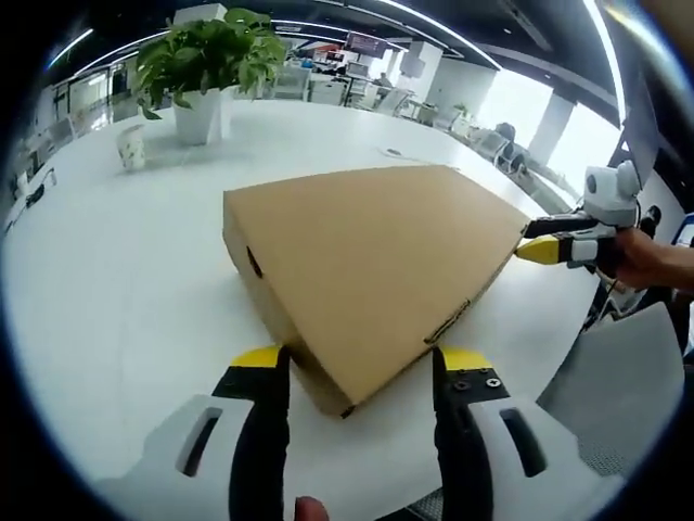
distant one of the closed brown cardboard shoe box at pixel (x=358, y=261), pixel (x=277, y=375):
The closed brown cardboard shoe box at pixel (x=358, y=261)
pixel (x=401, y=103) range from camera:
237 centimetres
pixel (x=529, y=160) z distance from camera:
367 centimetres
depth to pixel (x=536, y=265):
37 centimetres
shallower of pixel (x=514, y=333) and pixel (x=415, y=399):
Pixel (x=415, y=399)
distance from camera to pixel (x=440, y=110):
341 centimetres
